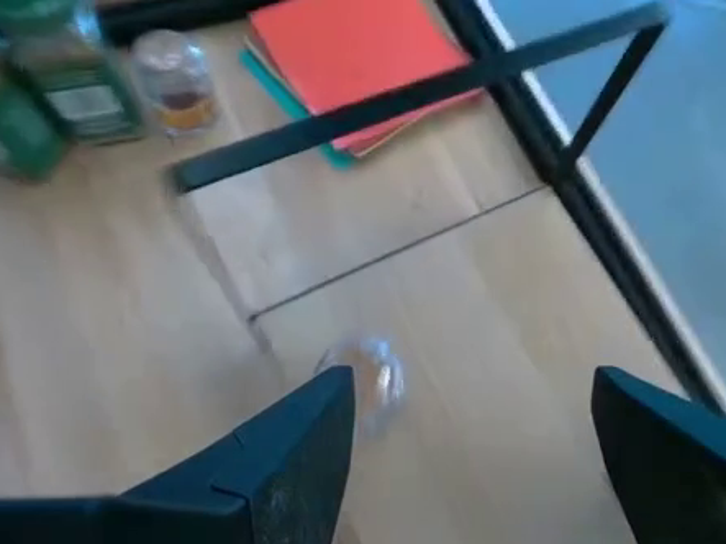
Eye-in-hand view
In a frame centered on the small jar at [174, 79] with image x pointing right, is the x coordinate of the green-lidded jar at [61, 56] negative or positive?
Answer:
negative
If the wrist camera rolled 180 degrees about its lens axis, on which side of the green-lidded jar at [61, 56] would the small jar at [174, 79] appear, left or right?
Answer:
left
